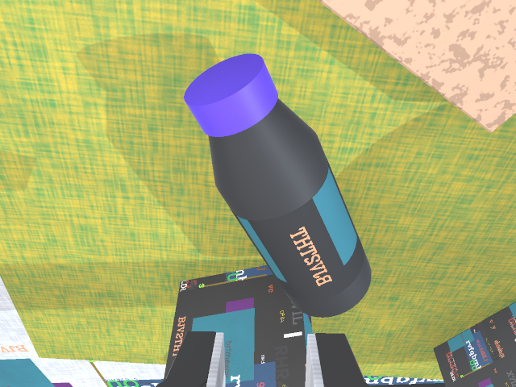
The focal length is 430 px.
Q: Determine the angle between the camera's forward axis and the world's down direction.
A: 42 deg
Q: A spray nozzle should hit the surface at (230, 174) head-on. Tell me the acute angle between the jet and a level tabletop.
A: 53 deg
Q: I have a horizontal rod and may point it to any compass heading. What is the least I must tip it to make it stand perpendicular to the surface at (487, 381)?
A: 0 deg
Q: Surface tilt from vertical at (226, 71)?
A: 0 deg
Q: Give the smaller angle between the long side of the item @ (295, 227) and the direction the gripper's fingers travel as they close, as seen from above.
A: 67 deg
